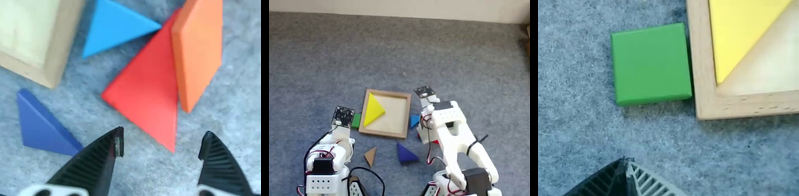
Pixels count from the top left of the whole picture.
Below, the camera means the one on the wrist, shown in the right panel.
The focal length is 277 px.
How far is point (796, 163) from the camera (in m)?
0.121
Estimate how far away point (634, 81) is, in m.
0.124
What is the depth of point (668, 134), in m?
0.130
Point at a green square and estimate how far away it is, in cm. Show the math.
Position in the image: (652, 63)
Endpoints: (613, 68), (688, 60)
Apparent size = sqrt((688 - 613)**2 + (68 - 60)**2) = 75 px
Physical size ~ 3.4 cm
Distance = focal length * physical size / apparent size = 277 * 3.4 / 75 = 12.6 cm
